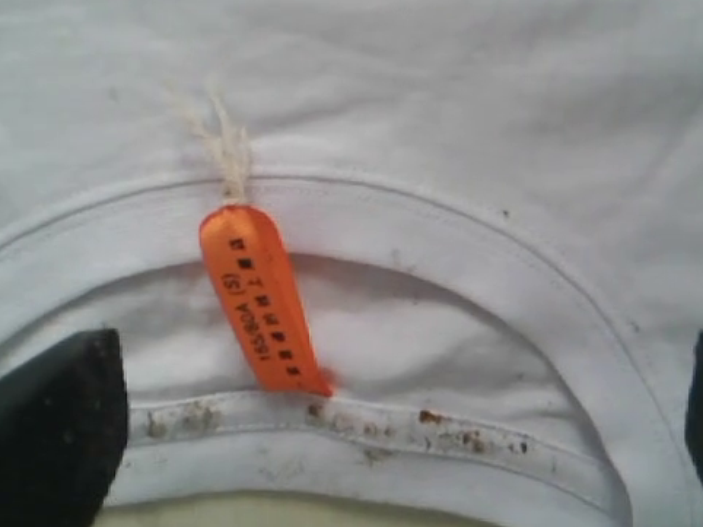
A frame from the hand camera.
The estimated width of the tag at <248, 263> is 1.6 centimeters.
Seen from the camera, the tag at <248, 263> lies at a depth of 15.0 centimeters.
